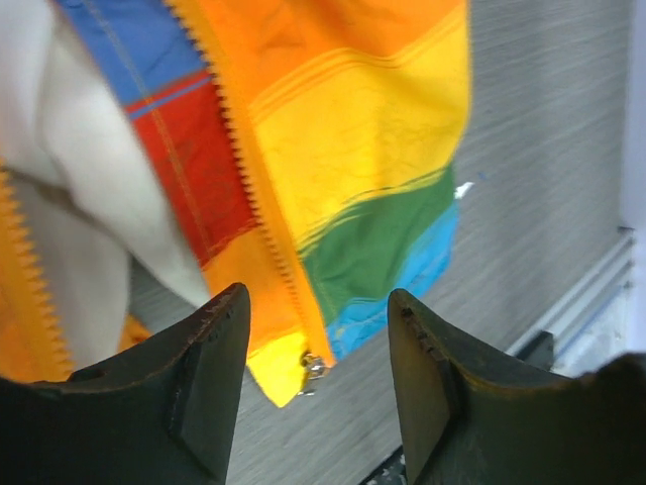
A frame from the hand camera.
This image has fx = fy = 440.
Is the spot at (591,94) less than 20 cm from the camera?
No.
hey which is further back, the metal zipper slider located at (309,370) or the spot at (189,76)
The metal zipper slider located at (309,370).
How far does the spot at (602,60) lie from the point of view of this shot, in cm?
38.0 cm.
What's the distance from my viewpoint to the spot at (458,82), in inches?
6.3 in.
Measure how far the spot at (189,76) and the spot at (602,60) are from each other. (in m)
0.400 m.
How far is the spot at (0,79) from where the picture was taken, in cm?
9.9 cm.
